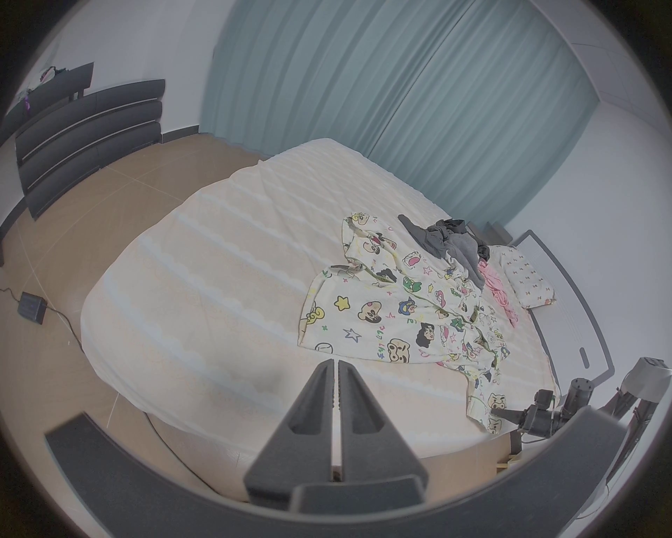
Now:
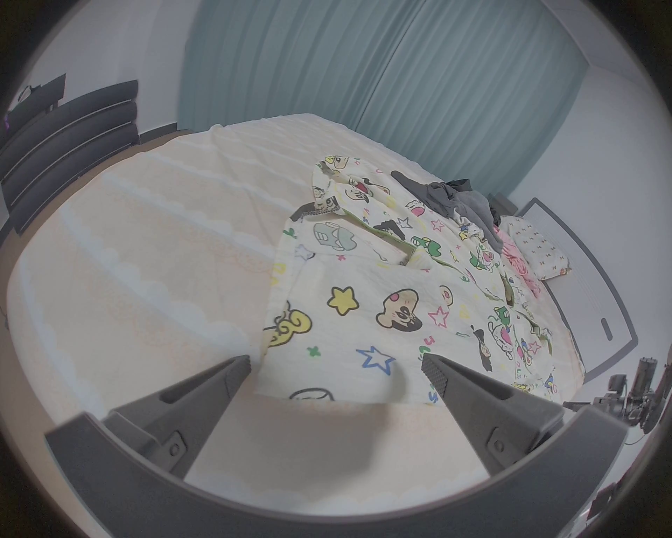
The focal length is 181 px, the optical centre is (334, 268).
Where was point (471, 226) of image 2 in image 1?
[457, 269]
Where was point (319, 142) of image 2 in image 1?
[342, 185]
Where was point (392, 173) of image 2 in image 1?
[399, 218]
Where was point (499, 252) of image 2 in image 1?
[480, 287]
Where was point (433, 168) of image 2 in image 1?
[436, 196]
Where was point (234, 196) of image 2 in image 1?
[298, 256]
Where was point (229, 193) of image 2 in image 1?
[294, 253]
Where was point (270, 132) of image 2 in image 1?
[304, 175]
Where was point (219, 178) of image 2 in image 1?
[284, 238]
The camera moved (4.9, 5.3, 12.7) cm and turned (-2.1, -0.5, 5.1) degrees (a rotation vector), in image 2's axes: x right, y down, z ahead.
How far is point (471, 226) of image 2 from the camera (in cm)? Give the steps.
Same point in image 1: (457, 269)
Lens distortion: too large to triangulate
Depth by eye ≈ 34.9 cm
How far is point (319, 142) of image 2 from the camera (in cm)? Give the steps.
Same point in image 1: (342, 185)
Lens distortion: too large to triangulate
Depth by eye ≈ 46.2 cm
